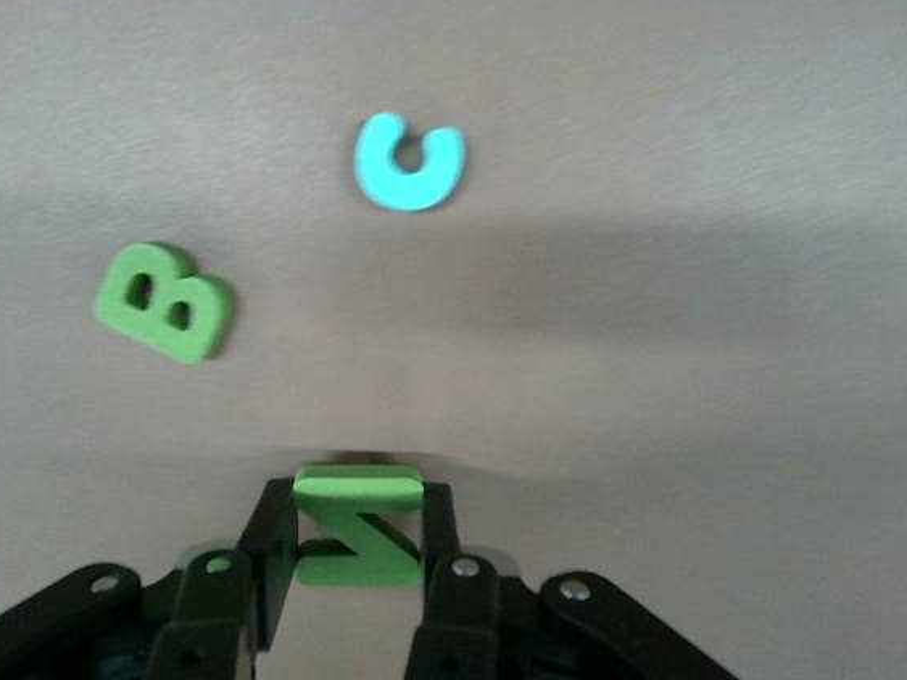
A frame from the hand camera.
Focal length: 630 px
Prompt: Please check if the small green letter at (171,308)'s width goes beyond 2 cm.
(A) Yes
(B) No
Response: (A) Yes

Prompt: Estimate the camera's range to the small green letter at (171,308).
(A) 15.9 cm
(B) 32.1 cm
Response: (A) 15.9 cm

